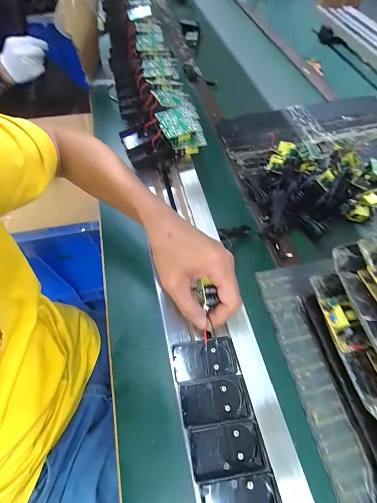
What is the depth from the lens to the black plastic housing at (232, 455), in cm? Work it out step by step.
Edges: (191, 457), (260, 444)
Actual span across the line of sight ~ 7.2 cm
Span in the image = sqrt((260 - 191)**2 + (457 - 444)**2) = 70 px
Focal length ~ 250 px
Distance = focal length * actual span / span in the image = 250 * 7.2 / 70 = 25.7 cm
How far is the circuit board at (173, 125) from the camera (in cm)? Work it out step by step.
Edges: (162, 131), (197, 120)
Actual span across the line of sight ~ 6.7 cm
Span in the image = sqrt((197 - 162)**2 + (131 - 120)**2) = 37 px
Distance = focal length * actual span / span in the image = 250 * 6.7 / 37 = 45.3 cm
